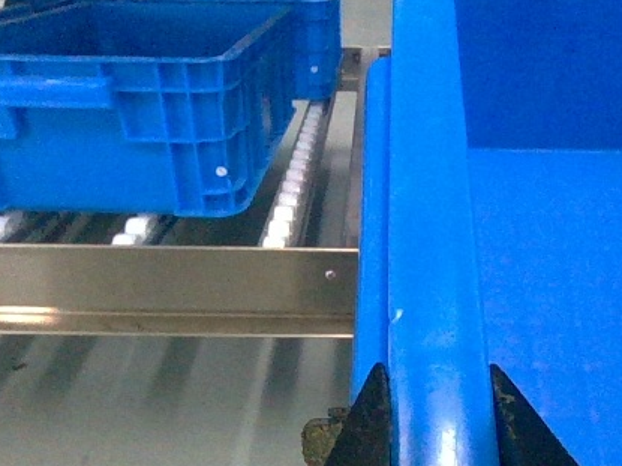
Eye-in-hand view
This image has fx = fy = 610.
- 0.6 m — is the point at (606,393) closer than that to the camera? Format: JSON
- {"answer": true}
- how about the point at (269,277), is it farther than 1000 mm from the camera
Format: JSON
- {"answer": false}
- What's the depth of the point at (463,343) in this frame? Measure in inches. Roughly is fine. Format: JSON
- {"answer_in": 4}
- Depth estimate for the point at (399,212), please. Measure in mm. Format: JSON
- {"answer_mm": 109}
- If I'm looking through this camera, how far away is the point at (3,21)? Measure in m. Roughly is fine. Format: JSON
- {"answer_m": 0.84}
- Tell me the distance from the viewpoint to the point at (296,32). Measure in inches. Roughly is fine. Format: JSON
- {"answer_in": 39}
